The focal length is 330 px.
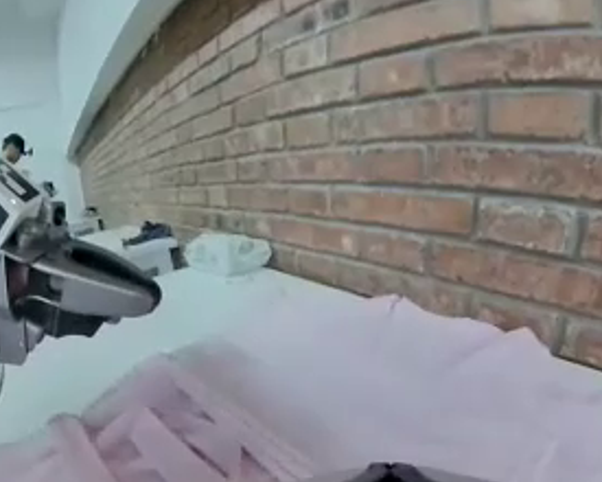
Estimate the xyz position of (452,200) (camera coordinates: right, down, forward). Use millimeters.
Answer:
(179, -54, 376)

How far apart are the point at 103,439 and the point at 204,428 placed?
8.5 centimetres

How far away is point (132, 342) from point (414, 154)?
0.450m

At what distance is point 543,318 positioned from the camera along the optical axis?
298mm

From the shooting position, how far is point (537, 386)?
22.2 cm

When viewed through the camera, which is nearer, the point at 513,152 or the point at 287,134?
the point at 513,152

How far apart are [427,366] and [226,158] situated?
26.39 inches

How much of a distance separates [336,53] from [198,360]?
45.6cm

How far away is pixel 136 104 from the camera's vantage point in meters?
1.344

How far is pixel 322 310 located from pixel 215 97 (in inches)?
23.55

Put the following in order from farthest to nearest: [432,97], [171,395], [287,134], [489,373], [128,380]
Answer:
[287,134]
[432,97]
[128,380]
[171,395]
[489,373]

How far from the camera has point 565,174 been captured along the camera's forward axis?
10.46 inches

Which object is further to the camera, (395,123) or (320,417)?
(395,123)

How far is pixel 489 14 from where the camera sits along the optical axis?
300 millimetres

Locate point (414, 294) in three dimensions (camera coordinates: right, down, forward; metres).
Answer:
(0.158, 0.073, 0.442)

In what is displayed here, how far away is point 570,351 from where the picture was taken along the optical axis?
0.273 meters

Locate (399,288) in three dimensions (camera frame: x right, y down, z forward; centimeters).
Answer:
(14.1, 6.7, 46.3)

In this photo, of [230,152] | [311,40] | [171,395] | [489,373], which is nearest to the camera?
[489,373]

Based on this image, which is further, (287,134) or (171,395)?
(287,134)

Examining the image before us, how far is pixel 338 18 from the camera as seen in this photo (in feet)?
1.540

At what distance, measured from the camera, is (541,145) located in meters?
0.282

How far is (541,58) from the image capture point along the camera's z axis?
0.266m

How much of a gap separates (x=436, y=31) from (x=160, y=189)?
111.2 centimetres
